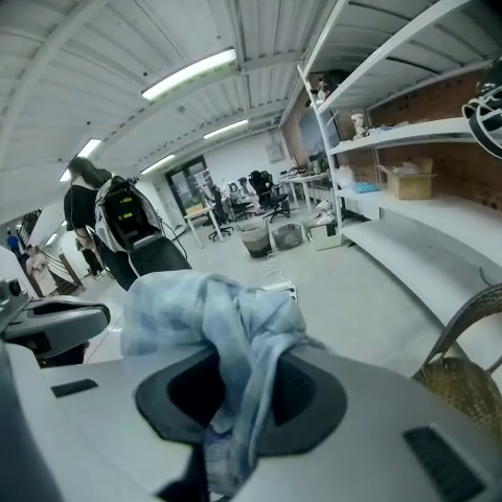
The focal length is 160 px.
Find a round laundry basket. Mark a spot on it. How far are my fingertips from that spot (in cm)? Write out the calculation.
Where the fingertips would meet: pixel (235, 336), depth ≈ 10.7 cm
Round laundry basket: pixel (254, 233), depth ≈ 188.3 cm
Forward = object depth − fingertip depth = 188.3 − 10.7 = 177.6 cm
Right of the fingertips ≈ 12.6 cm
Down from the fingertips ≈ -40.0 cm
Distance = √(forward² + right² + down²) = √(177.6² + 12.6² + (-40.0)²) = 182.5 cm
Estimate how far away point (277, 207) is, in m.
3.526
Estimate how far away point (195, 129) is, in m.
3.429
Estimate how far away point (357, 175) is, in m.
1.824
